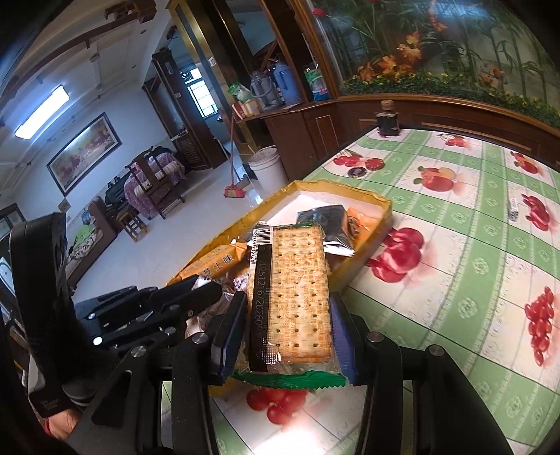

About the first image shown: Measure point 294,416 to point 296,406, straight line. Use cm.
~1.1 cm
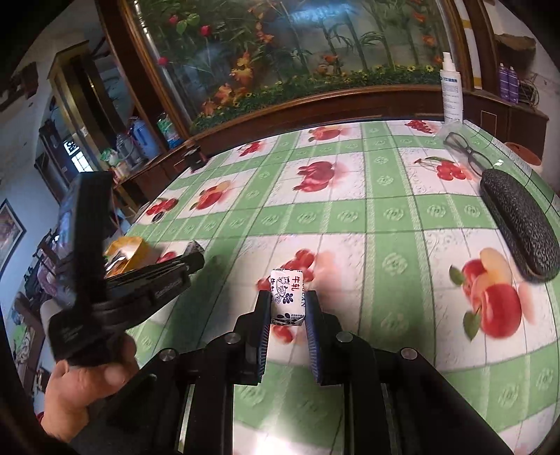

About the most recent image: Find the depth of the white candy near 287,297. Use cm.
~11.7 cm
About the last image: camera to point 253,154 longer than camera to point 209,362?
yes
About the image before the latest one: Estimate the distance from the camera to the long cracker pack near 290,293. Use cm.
~11.2 cm
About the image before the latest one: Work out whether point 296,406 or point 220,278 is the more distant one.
point 220,278
